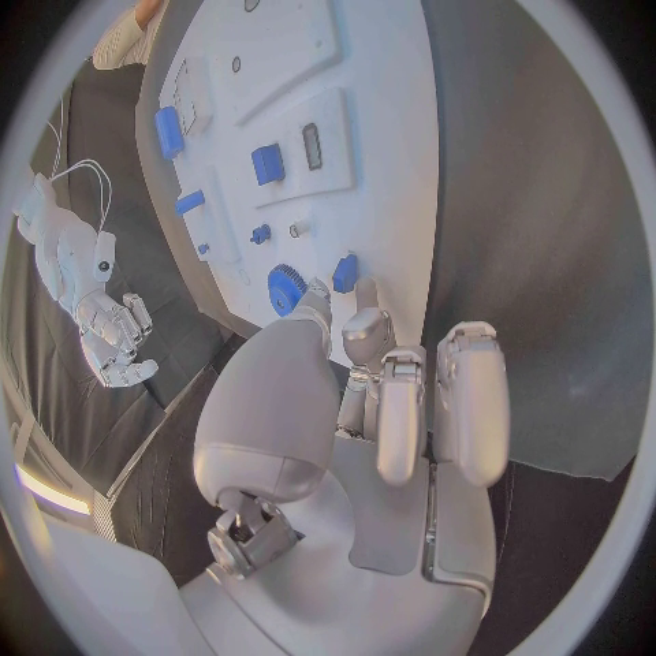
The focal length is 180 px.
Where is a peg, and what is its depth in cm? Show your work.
Location: (345, 269)
Edge pixels: (340, 292), (353, 254)
Apparent size = sqrt((353 - 340)**2 + (292 - 254)**2) = 40 px
Real size ~ 2.7 cm
Distance = focal length * real size / apparent size = 180 * 2.7 / 40 = 12.2 cm
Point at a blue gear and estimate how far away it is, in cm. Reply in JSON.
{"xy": [283, 289], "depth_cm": 19.0}
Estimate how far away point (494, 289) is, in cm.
9.2
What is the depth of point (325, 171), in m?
0.105
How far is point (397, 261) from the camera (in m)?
0.122
